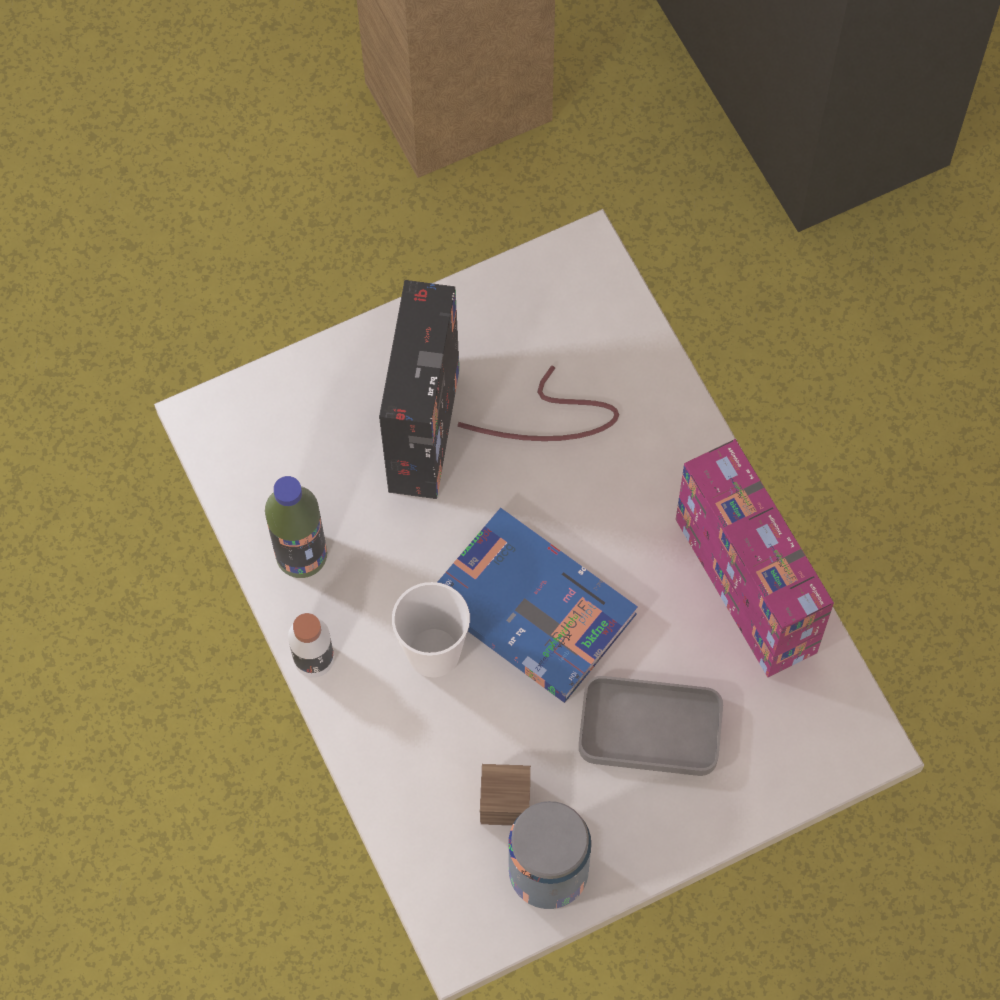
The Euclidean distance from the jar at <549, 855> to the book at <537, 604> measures 0.3 metres.
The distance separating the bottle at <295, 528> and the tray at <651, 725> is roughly 0.5 metres.
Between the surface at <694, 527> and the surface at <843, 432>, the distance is 1.2 metres.
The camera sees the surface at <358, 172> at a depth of 4.1 metres.
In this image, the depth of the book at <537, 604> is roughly 2.8 metres.
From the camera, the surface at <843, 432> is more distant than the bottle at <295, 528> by 1.2 metres.
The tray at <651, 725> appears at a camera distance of 2.8 metres.
